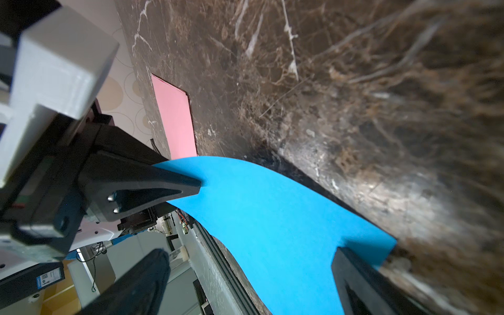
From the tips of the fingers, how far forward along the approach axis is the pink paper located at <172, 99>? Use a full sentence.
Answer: The approach depth from the fingertips to the pink paper located at <172, 99> is about 0.217 m.
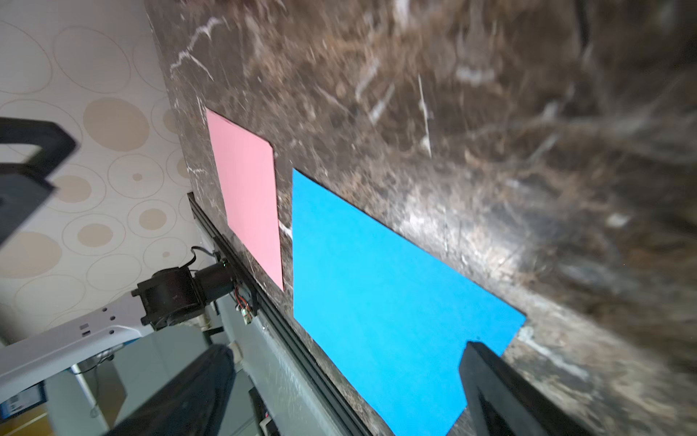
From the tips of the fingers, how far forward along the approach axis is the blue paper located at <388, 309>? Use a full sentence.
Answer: The approach depth from the fingertips to the blue paper located at <388, 309> is about 0.069 m.
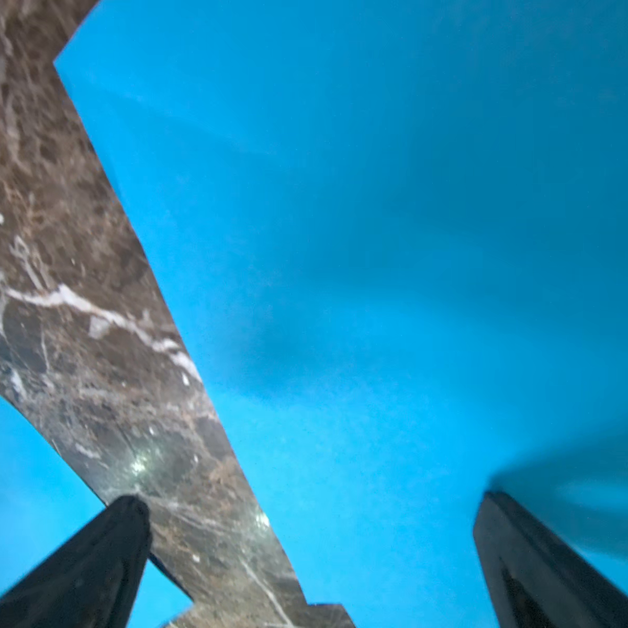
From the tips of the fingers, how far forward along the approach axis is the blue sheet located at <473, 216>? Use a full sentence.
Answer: The approach depth from the fingertips to the blue sheet located at <473, 216> is about 0.011 m.
